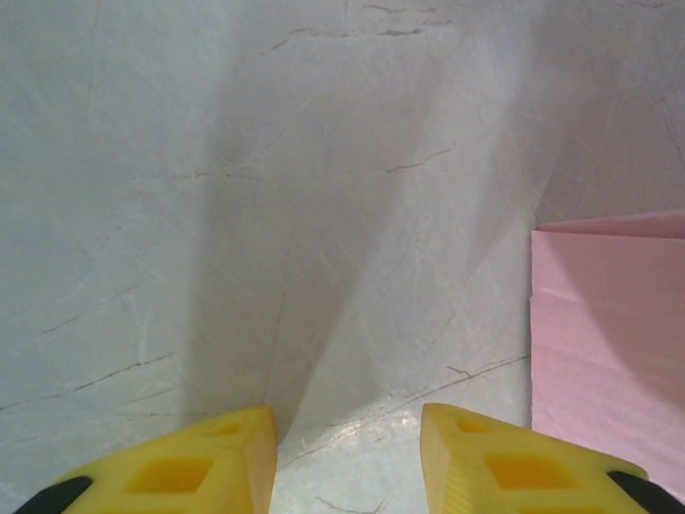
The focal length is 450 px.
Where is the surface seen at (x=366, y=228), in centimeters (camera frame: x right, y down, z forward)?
(0.5, -0.6, 9.5)

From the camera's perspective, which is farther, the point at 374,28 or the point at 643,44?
the point at 643,44

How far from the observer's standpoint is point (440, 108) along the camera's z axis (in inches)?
3.84

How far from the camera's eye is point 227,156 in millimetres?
83

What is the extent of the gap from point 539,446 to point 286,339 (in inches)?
1.95

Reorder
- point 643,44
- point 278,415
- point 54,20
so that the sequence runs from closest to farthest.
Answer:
point 54,20
point 278,415
point 643,44

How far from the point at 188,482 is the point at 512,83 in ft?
0.343

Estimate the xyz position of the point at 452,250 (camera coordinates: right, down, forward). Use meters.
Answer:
(0.025, -0.001, 0.104)

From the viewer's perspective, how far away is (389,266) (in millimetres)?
98

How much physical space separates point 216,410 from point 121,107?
59mm

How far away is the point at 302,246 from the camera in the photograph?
9.1cm

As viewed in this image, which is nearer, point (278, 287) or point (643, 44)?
point (278, 287)

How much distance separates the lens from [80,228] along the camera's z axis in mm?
76

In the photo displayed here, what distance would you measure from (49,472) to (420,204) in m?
0.088

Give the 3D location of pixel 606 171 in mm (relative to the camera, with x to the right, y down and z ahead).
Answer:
(70, -23, 118)

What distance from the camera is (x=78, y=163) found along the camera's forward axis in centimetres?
7.5

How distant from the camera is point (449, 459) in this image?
7.0cm

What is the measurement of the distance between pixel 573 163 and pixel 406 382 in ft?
0.226

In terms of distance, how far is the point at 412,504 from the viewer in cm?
11.0

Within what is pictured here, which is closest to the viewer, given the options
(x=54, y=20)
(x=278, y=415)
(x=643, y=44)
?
(x=54, y=20)

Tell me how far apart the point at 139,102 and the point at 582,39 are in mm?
102

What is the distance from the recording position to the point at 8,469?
0.077 meters
